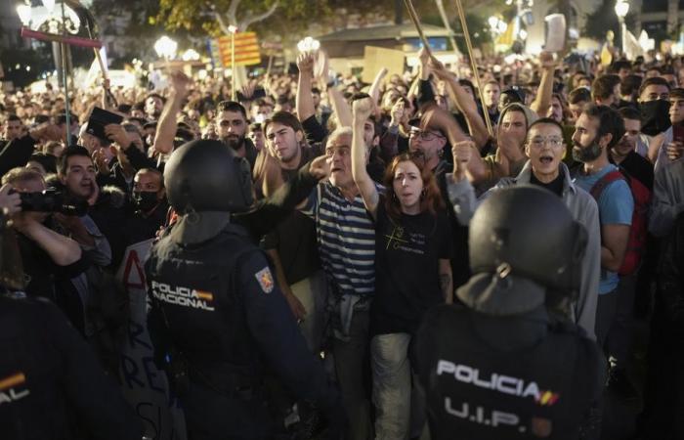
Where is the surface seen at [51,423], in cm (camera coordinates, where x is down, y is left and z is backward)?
(70, 99, -236)

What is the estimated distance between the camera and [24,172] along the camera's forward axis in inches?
160

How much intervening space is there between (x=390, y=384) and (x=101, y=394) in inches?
78.3

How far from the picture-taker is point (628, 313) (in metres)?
5.25

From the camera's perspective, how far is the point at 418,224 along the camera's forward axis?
4020 mm

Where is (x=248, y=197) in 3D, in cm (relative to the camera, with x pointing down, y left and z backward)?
(-10, 41, -302)

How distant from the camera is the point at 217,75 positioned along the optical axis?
108ft

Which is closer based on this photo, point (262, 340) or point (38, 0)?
point (262, 340)

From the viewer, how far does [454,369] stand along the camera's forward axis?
222 centimetres

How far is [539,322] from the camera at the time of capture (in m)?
2.15

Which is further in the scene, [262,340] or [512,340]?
[262,340]

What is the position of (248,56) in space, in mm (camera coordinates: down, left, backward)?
(-3964, 2260, -16734)

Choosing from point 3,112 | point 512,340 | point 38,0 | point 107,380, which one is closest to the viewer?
point 512,340

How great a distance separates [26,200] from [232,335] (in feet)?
4.41

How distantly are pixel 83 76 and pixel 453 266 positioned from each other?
2984cm

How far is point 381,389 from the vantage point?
4.07 meters

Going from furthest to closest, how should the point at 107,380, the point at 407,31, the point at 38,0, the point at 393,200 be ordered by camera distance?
the point at 407,31
the point at 38,0
the point at 393,200
the point at 107,380

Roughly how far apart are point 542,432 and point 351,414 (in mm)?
2290

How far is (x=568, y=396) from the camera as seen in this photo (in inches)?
85.0

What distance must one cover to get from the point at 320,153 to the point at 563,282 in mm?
3231

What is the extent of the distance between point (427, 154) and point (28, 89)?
29.5m

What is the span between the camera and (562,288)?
7.39ft
